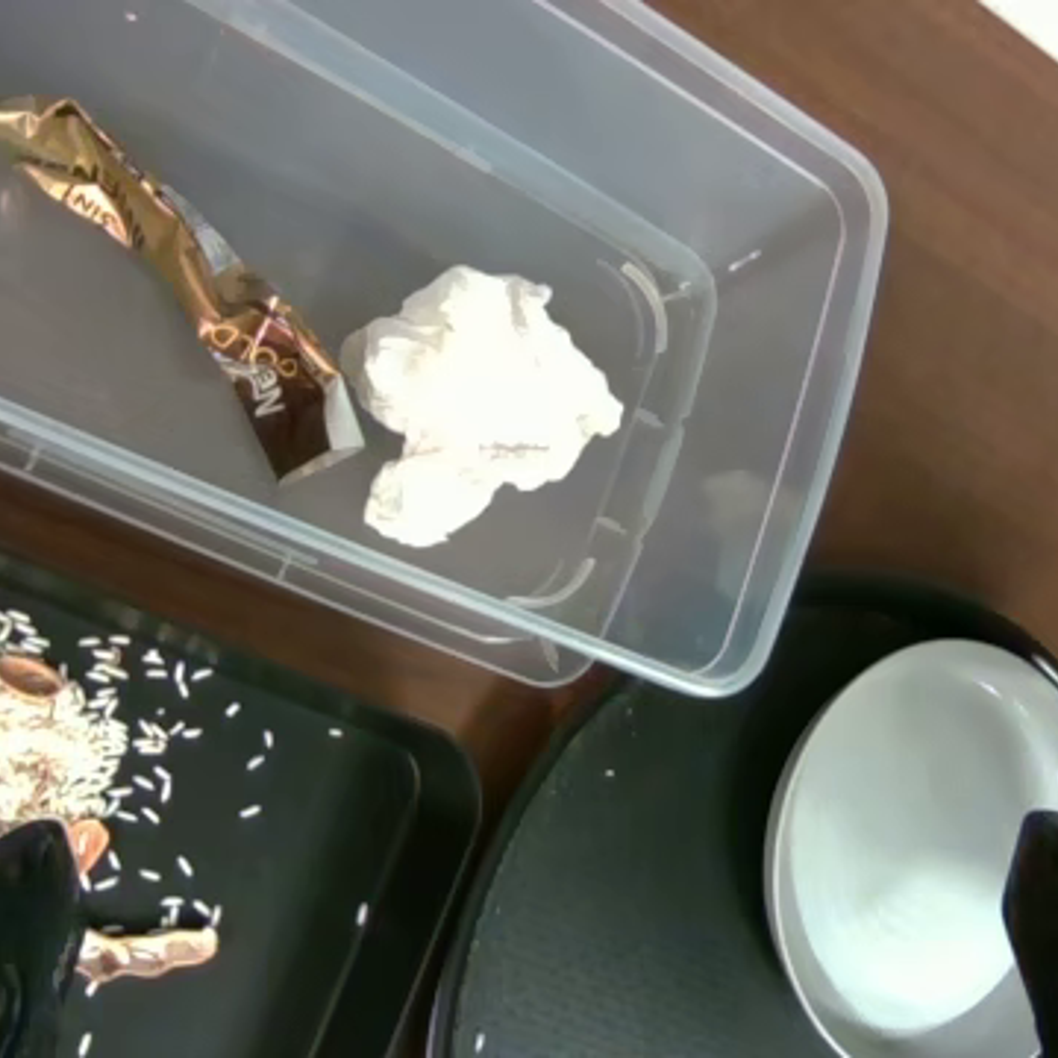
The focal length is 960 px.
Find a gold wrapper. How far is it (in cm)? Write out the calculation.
Pixel: (260, 339)
Edges: (1, 101), (345, 454)
Span in the image = √((345 − 1)² + (454 − 101)²) = 493 px
Real span ≈ 14.0 cm
Depth = focal length × real span ÷ span in the image = 960 × 14.0 ÷ 493 = 27.3 cm
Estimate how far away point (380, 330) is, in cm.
32.2
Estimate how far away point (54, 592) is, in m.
0.301
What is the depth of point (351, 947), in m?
0.327
